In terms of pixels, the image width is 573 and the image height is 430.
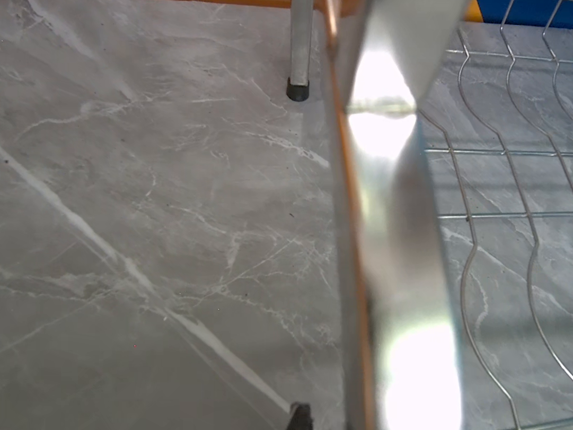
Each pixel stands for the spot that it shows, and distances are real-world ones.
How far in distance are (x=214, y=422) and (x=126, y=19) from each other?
257mm

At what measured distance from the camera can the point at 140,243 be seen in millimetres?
203

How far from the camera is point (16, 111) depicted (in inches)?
9.41

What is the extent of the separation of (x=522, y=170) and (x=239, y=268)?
0.692ft

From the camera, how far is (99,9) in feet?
0.931

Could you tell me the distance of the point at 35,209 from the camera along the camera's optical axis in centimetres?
21.0

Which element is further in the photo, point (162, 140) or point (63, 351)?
point (162, 140)

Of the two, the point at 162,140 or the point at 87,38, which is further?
the point at 87,38

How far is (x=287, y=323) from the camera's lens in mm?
186

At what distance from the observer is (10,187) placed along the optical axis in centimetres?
21.6

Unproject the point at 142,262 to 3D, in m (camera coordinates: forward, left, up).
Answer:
(0.199, 0.071, -0.023)

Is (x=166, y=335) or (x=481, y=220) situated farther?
(x=481, y=220)

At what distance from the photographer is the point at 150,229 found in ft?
0.679

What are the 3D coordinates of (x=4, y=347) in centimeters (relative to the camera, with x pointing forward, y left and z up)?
(18.0, 11.9, -5.4)

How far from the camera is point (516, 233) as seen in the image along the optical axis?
8.40 inches

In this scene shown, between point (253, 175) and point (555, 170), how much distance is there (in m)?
0.225

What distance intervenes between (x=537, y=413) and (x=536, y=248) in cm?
9.3

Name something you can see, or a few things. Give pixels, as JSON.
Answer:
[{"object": "bright tube", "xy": [403, 240]}]
